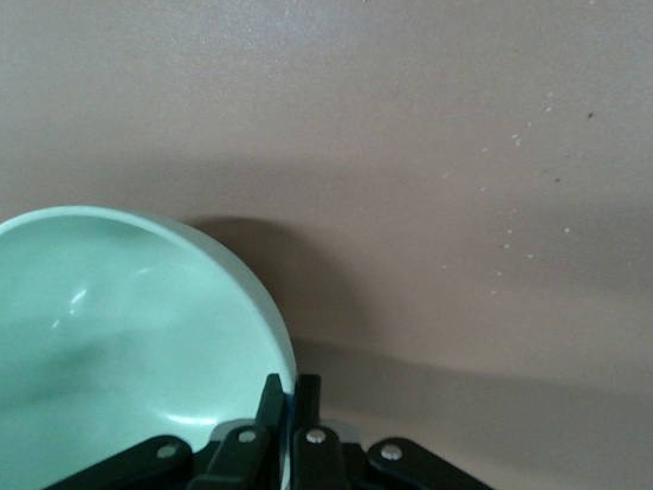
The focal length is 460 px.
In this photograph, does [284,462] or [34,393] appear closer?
[284,462]

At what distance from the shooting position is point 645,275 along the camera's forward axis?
15.3 cm

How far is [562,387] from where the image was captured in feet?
0.561

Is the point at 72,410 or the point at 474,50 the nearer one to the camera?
the point at 474,50

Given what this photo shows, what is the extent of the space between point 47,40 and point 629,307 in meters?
0.250

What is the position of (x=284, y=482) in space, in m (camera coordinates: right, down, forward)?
(-0.013, 0.072, 0.140)

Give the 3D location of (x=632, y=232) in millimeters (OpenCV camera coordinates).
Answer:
(102, -4, 151)

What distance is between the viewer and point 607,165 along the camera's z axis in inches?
5.81

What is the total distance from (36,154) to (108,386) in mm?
112

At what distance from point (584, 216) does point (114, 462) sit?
157 millimetres

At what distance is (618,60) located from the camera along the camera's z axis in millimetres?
139

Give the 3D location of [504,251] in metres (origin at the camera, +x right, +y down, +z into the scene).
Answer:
(0.064, 0.002, 0.164)

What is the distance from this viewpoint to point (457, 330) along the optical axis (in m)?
0.176

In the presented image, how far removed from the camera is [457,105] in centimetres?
15.5

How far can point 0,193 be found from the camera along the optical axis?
8.65 inches

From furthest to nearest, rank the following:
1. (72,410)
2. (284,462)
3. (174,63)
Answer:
1. (72,410)
2. (174,63)
3. (284,462)

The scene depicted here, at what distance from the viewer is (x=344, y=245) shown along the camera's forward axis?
17.9cm

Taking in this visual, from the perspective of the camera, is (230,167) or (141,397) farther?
(141,397)

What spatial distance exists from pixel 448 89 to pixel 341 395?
0.428 ft

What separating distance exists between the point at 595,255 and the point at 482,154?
0.052 metres

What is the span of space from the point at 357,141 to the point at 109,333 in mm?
141

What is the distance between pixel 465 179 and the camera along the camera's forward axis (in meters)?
0.161

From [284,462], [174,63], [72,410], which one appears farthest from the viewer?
[72,410]
